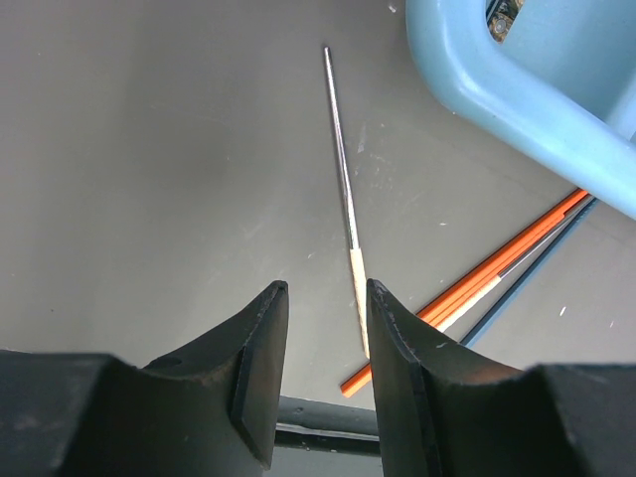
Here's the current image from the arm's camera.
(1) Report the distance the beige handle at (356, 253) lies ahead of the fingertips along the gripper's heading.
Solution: Still 57 millimetres.
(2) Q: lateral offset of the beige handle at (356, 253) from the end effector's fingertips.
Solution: Close to 18 millimetres right.
